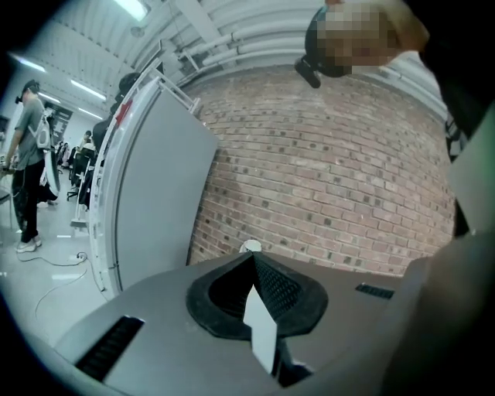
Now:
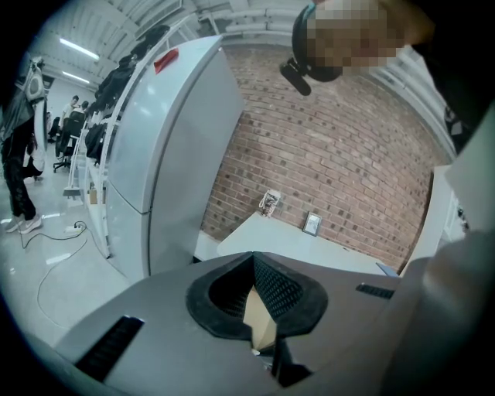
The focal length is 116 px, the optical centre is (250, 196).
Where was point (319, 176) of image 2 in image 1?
[313, 216]
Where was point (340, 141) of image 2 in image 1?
[337, 164]
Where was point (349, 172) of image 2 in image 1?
[355, 203]
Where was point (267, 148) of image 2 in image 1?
[245, 188]
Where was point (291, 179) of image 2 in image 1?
[276, 223]
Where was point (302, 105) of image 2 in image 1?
[283, 128]
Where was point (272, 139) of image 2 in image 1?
[251, 176]
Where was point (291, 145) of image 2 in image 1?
[274, 180]
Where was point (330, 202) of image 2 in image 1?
[332, 249]
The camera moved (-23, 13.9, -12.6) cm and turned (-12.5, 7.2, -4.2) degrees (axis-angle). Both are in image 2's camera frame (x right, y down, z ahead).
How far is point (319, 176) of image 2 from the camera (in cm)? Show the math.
Same point in image 1: (313, 216)
Lens distortion: too large to triangulate
Depth by eye ≈ 74.4 cm
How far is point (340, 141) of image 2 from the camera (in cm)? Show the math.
Same point in image 1: (337, 164)
Lens distortion: too large to triangulate
Depth by eye ≈ 68.5 cm
